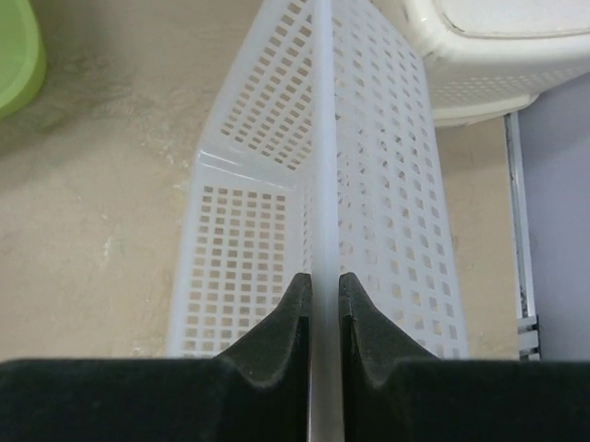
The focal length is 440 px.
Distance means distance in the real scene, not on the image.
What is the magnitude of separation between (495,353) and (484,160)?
8.93 inches

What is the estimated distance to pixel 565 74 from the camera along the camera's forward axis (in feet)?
1.095

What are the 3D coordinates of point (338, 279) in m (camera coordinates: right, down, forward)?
(0.013, 0.018, 0.130)

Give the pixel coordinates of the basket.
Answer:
[379, 168]

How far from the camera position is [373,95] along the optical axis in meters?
0.203

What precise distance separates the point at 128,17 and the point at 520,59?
35.4 centimetres

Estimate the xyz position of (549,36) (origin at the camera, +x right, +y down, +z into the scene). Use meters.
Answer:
(0.169, -0.123, 0.277)

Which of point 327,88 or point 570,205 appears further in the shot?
point 570,205

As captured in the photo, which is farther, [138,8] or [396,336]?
[138,8]

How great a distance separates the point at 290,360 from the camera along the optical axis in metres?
0.076

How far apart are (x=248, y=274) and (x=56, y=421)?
289 millimetres

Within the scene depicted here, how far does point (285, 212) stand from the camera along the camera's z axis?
0.327 metres

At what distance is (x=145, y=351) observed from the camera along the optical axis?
43.9cm

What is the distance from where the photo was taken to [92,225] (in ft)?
1.414

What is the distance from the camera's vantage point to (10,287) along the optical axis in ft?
1.387

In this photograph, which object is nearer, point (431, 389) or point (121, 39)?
point (431, 389)

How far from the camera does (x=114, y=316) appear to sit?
1.426 ft

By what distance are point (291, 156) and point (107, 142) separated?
219 millimetres
